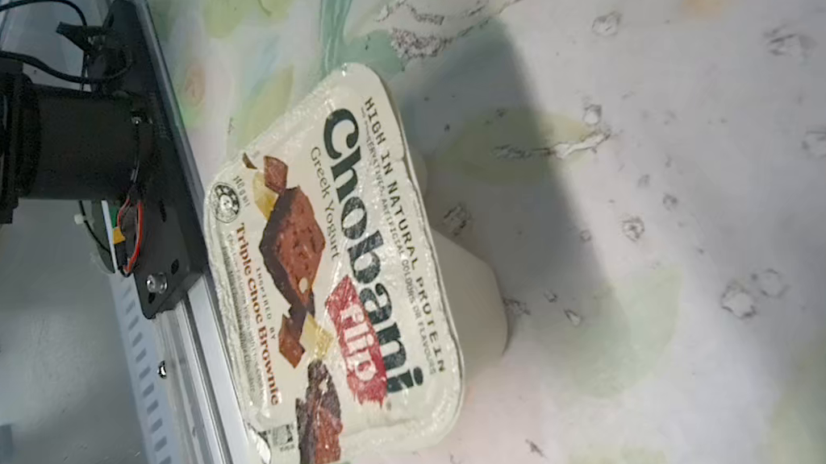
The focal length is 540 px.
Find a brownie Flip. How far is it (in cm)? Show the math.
Location: (333, 273)
Edges: (303, 98), (396, 451)
Span in the image = sqrt((396 - 303)**2 + (451 - 98)**2) = 365 px
Physical span ~ 10.6 cm
Depth = focal length * physical span / span in the image = 540 * 10.6 / 365 = 15.7 cm
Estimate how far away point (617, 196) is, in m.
0.159
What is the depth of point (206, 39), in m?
0.311
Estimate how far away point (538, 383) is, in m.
0.174
